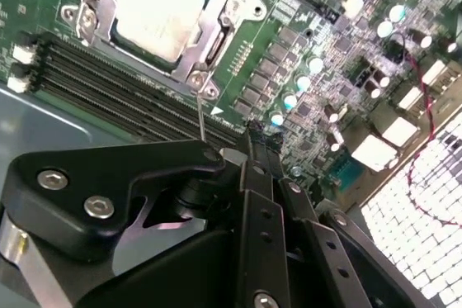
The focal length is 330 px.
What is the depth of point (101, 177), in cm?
8.0
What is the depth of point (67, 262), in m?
0.069
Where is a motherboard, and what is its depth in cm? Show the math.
Location: (300, 54)
Edges: (6, 83), (453, 83)
Apparent size = 453 - 6 = 447 px
Real size ≈ 26.3 cm
Distance = focal length × real size / apparent size = 330 × 26.3 / 447 = 19.4 cm
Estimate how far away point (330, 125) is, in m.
0.220
